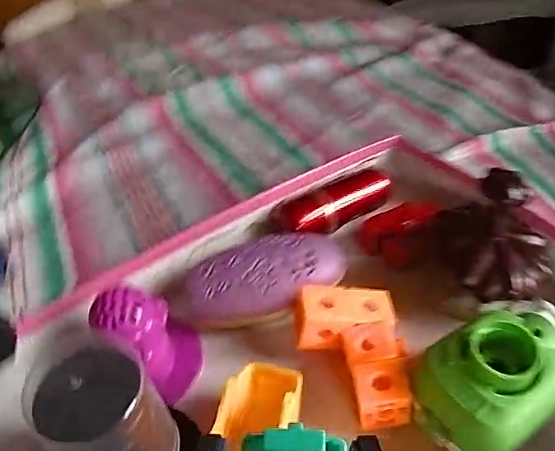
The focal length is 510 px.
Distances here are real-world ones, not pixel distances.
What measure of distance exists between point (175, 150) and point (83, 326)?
0.187 meters

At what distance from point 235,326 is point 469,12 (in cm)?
75.4

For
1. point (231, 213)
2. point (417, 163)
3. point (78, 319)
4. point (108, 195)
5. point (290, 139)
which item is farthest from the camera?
point (290, 139)

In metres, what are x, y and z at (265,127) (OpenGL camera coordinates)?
(-0.009, 0.077, -0.394)

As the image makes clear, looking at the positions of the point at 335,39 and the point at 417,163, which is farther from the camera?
the point at 335,39

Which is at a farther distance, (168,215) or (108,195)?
(108,195)

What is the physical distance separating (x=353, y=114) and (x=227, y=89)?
0.119m

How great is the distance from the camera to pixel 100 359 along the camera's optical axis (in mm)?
143

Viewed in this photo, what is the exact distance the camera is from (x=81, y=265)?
0.281 meters

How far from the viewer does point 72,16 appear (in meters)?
0.822

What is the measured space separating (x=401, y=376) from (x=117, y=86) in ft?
1.433

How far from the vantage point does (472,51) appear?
1.684 feet

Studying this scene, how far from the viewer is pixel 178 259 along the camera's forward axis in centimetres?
24.6

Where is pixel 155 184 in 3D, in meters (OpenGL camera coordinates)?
(-0.084, 0.030, -0.344)

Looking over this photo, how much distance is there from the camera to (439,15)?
73.8 centimetres

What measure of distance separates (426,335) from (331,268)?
2.09 inches

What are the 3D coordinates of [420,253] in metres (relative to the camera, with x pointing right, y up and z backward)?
(0.071, -0.013, -0.246)

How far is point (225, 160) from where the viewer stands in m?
0.360

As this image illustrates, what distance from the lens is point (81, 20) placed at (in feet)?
2.577

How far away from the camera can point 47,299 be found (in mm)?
256

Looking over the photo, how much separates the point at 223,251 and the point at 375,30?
42.5 centimetres

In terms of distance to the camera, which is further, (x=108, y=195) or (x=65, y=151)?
(x=65, y=151)

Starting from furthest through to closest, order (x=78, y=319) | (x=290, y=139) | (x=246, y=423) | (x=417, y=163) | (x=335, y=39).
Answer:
(x=335, y=39), (x=290, y=139), (x=417, y=163), (x=78, y=319), (x=246, y=423)
